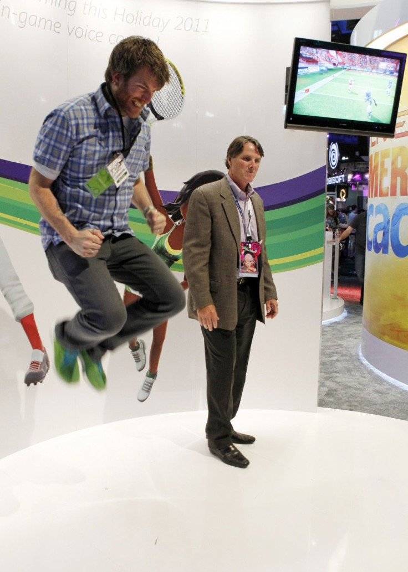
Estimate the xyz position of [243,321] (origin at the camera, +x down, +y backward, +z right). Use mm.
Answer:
(219, -3270, 241)

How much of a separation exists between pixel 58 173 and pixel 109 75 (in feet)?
1.46

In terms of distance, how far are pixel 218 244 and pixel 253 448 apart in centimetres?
139

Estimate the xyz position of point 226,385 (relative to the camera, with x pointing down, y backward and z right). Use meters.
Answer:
(0.60, -3.20, 0.14)

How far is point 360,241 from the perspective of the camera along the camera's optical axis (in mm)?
7422

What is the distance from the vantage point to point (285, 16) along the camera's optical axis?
3.74m

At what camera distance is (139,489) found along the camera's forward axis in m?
2.89

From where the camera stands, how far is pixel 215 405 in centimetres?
326

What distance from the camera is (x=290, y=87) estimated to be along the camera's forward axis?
3172 mm

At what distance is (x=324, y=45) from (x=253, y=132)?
81cm

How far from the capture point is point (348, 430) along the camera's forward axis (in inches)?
149

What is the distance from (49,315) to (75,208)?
50.9 inches

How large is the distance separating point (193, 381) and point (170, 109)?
195 cm

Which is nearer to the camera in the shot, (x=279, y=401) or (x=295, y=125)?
(x=295, y=125)

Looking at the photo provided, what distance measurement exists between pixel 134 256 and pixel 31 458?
1.67 meters

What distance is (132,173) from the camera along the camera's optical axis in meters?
2.25

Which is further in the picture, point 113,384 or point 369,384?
point 369,384

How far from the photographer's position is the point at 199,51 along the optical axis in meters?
3.64

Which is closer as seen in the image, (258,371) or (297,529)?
(297,529)

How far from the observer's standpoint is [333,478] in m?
3.04

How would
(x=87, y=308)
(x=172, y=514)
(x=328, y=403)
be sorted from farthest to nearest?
(x=328, y=403)
(x=172, y=514)
(x=87, y=308)

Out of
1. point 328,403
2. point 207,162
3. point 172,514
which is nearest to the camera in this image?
point 172,514

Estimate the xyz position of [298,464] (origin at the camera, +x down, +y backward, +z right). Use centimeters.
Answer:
(108, -321, 57)
